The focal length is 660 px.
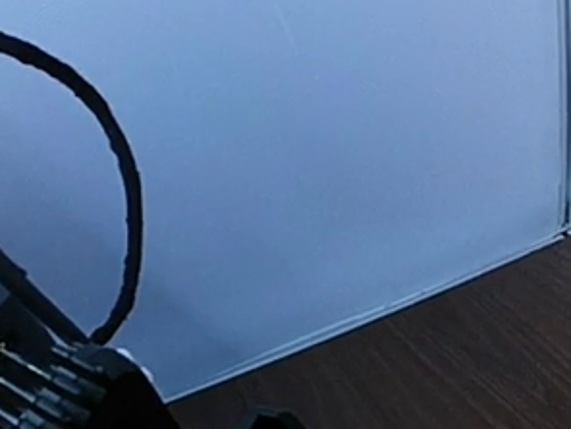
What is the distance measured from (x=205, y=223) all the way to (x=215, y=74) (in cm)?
14.5

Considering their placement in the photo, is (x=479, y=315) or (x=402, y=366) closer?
(x=402, y=366)

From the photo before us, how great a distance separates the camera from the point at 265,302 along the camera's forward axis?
69.7cm

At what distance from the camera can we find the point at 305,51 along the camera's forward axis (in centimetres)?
60.8

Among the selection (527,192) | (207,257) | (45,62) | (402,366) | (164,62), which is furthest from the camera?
(527,192)

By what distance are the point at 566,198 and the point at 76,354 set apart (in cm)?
80.1

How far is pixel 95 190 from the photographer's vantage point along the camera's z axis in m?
0.581

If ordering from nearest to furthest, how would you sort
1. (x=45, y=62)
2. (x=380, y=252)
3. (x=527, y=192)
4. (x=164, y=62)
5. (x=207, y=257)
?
(x=45, y=62)
(x=164, y=62)
(x=207, y=257)
(x=380, y=252)
(x=527, y=192)

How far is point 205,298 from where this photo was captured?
0.667 m

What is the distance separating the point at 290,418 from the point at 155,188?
444 mm

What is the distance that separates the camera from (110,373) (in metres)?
0.111

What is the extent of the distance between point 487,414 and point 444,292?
0.188 metres

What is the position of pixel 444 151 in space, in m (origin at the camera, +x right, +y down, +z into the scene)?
(0.177, -0.071, 0.714)

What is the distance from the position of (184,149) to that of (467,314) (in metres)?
0.332

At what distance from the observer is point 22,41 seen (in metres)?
0.508

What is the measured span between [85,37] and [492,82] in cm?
43.9

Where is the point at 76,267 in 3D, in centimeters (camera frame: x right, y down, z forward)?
(-19.9, 4.9, 60.1)

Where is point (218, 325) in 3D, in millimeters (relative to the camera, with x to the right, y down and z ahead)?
(-71, 117, 686)

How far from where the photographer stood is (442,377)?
23.12 inches

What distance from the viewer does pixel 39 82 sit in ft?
1.728

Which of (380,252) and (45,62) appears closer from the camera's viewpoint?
(45,62)

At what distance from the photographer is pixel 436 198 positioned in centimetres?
73.5

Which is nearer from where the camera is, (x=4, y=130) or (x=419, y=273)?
(x=4, y=130)
